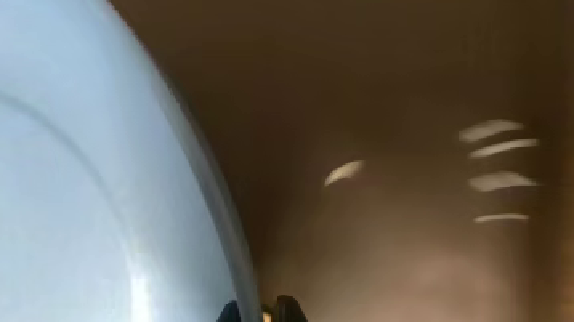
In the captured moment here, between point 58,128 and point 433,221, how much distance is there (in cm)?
10.7

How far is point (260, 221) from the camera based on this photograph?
0.164 m

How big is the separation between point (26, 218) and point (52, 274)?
16 millimetres

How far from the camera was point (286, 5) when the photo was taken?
0.165 m

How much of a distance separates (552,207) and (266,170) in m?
0.081

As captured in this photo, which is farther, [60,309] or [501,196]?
[501,196]

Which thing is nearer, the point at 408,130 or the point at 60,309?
the point at 60,309

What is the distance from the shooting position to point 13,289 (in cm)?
13.0

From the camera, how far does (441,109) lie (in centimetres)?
15.4

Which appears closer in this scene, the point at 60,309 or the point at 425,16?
the point at 60,309

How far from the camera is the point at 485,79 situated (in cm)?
15.2

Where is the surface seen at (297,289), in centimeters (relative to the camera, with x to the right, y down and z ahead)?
(0.3, 3.9, 16.1)

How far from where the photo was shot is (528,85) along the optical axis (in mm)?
150

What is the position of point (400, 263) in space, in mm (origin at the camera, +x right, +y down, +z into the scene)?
(33, 30, 155)

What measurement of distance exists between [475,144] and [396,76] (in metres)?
0.030

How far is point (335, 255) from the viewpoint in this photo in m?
0.159

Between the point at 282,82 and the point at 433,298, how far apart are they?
0.257ft

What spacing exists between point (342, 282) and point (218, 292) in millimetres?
46

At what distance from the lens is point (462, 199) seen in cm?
15.2

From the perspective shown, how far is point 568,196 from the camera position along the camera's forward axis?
14.8 cm

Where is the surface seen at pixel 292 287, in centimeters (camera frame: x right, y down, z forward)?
(0.1, 3.9, 16.1)
